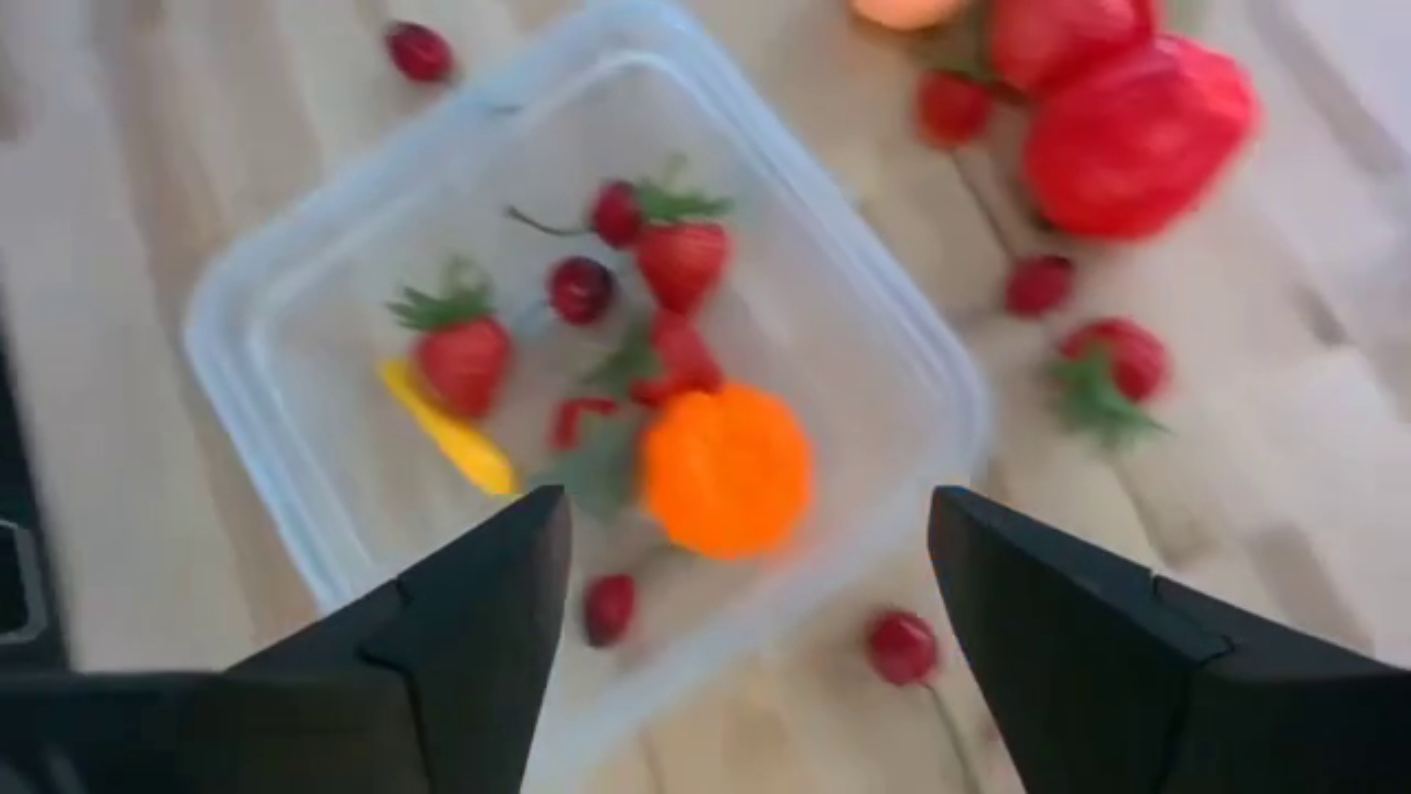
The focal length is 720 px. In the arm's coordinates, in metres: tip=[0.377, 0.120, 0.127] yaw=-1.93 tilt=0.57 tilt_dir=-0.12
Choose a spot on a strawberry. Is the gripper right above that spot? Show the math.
Strawberry: at (464, 351)
Going straight down, the gripper lands at: (791, 525)
Gap right in the image ≈ -0.104 m
Gap up in the image ≈ 0.054 m
Image right, in the arm's axes = (cos(yaw), sin(yaw)) = (cos(-1.93), sin(-1.93)) = (-0.352, -0.936)
Image up, in the arm's axes = (-sin(yaw), cos(yaw)) = (0.936, -0.352)
Move = gap right × image right + gap up × image up = -0.104 × (-0.352, -0.936) + 0.054 × (0.936, -0.352) = (0.087, 0.078) m
New position = tip + move = (0.377, 0.120) + (0.087, 0.078) = (0.464, 0.198) m
Distance to move = √(0.087² + 0.078²) = 0.117 m
Lined up (within 0.02 m)? 0.117 ≥ 0.02, so no
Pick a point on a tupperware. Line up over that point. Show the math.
Tupperware: at (625, 95)
Going straight down, the gripper lands at: (791, 525)
Gap right in the image ≈ -0.062 m
Gap up in the image ≈ 0.163 m
Image right, in the arm's axes = (cos(yaw), sin(yaw)) = (cos(-1.93), sin(-1.93)) = (-0.352, -0.936)
Image up, in the arm's axes = (-sin(yaw), cos(yaw)) = (0.936, -0.352)
Move = gap right × image right + gap up × image up = -0.062 × (-0.352, -0.936) + 0.163 × (0.936, -0.352) = (0.174, 0.001) m
New position = tip + move = (0.377, 0.120) + (0.174, 0.001) = (0.551, 0.121) m
Distance to move = √(0.174² + 0.001²) = 0.174 m
Lined up before the move (within 0.02 m)? 0.174 ≥ 0.02, so no
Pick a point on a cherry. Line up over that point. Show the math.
Cherry: at (580, 279)
Going straight down, the gripper lands at: (791, 525)
Gap right in the image ≈ -0.069 m
Gap up in the image ≈ 0.081 m
Image right, in the arm's axes = (cos(yaw), sin(yaw)) = (cos(-1.93), sin(-1.93)) = (-0.352, -0.936)
Image up, in the arm's axes = (-sin(yaw), cos(yaw)) = (0.936, -0.352)
Move = gap right × image right + gap up × image up = -0.069 × (-0.352, -0.936) + 0.081 × (0.936, -0.352) = (0.100, 0.036) m
New position = tip + move = (0.377, 0.120) + (0.100, 0.036) = (0.477, 0.156) m
Distance to move = √(0.100² + 0.036²) = 0.106 m
Lined up before the move (within 0.02 m)? 0.106 ≥ 0.02, so no
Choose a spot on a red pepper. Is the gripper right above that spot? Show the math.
Red pepper: at (1143, 129)
Going straight down, the gripper lands at: (791, 525)
Gap right in the image ≈ 0.102 m
Gap up in the image ≈ 0.111 m
Image right, in the arm's axes = (cos(yaw), sin(yaw)) = (cos(-1.93), sin(-1.93)) = (-0.352, -0.936)
Image up, in the arm's axes = (-sin(yaw), cos(yaw)) = (0.936, -0.352)
Move = gap right × image right + gap up × image up = 0.102 × (-0.352, -0.936) + 0.111 × (0.936, -0.352) = (0.068, -0.135) m
New position = tip + move = (0.377, 0.120) + (0.068, -0.135) = (0.445, -0.015) m
Distance to move = √(0.068² + (-0.135)²) = 0.151 m
Lined up (within 0.02 m)? 0.151 ≥ 0.02, so no
